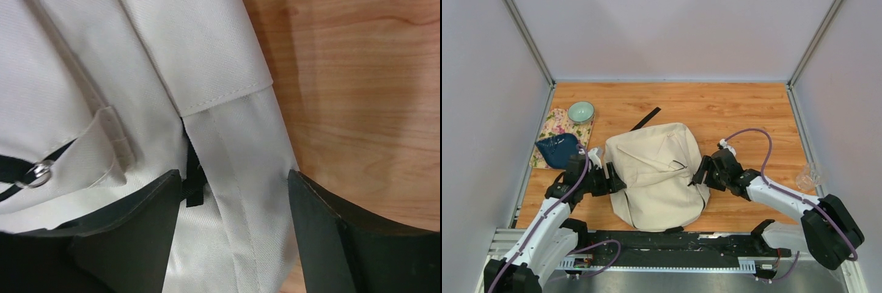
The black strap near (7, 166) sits 10.4 centimetres from the gripper's fingertips.
